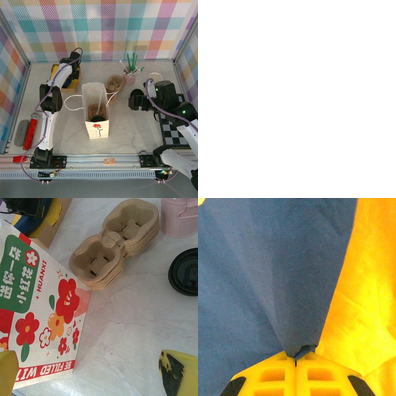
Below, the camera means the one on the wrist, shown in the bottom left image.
Taking 0.13 meters as the threshold, is the round black lid at pixel <194, 272> beyond it from the camera? (Y/N) Y
Ranking the bag at pixel <17, 305> and the pink pot at pixel <182, 214> by distance from the camera, which comes out farther? the pink pot
What's the depth to the point at <180, 249>? No need to be exact. 0.38 meters
Is the point at <6, 206> at a shallower depth than the point at <67, 216>? (Y/N) Y
Along the viewing direction, how far away is the point at <174, 320>? No need to be exact. 0.34 meters
How far away from the viewer does the point at <177, 341> sit? No need to be exact. 0.33 meters
